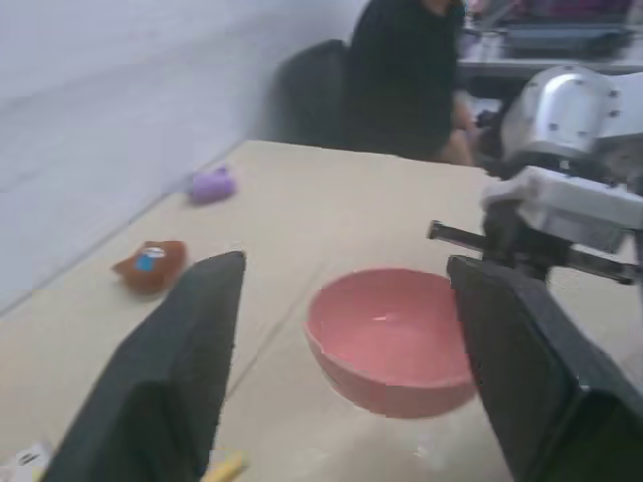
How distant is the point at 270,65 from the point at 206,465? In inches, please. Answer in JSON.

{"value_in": 40.9}

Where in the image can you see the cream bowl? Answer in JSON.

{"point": null}

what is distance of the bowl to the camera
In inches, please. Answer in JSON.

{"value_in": 10.6}

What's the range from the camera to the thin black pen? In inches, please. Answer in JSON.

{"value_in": null}

